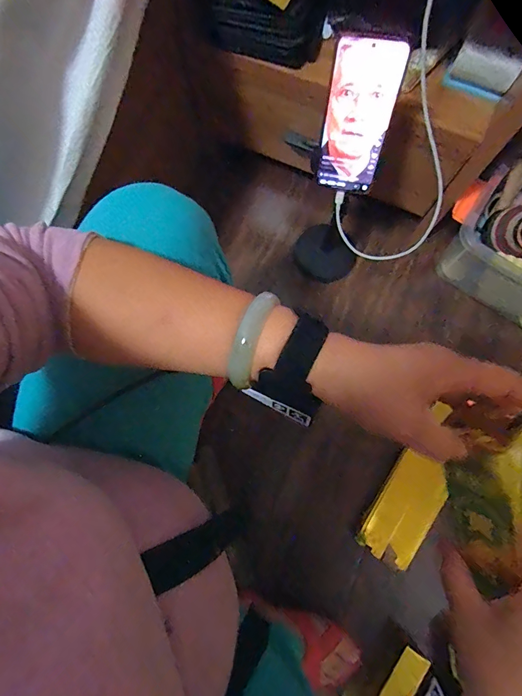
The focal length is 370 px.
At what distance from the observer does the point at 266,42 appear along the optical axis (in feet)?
1.731

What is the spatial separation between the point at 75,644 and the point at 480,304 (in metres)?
0.789

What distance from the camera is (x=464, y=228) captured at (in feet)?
1.922

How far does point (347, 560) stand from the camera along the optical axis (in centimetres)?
62.0

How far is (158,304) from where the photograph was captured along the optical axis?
0.242 metres

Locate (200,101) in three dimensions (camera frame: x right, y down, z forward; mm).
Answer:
(-93, -380, 574)

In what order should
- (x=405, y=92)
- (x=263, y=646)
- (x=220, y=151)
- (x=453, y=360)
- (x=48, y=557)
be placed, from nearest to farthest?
(x=48, y=557)
(x=453, y=360)
(x=263, y=646)
(x=405, y=92)
(x=220, y=151)

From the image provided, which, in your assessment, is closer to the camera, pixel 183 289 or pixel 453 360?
pixel 453 360

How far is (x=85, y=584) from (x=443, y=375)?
8.77 inches

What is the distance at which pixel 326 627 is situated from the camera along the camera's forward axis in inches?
22.84

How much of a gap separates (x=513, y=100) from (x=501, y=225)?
0.536 ft

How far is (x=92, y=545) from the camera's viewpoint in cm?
20.3

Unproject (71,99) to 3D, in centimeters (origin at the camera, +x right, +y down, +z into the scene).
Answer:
(-18.5, -24.3, 36.5)

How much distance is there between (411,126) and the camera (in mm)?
554

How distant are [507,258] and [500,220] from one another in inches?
2.31

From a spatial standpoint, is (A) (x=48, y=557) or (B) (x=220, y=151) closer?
(A) (x=48, y=557)

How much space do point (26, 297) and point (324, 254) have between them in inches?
22.76

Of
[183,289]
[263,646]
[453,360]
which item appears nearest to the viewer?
[453,360]

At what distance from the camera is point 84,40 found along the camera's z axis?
355mm

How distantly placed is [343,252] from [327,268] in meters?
0.042

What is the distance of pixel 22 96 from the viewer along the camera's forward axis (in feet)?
1.076

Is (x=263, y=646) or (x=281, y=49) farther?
(x=281, y=49)

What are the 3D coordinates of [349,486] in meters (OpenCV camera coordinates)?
(0.154, 0.241, 0.649)
